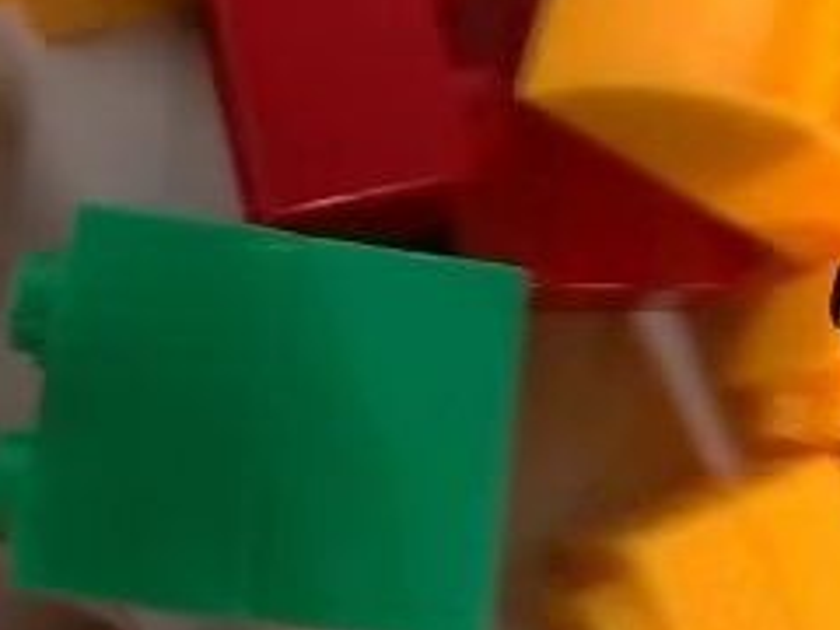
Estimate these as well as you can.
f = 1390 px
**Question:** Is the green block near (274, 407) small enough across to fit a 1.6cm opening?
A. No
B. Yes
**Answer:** A

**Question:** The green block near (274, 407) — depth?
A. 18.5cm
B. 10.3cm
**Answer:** B

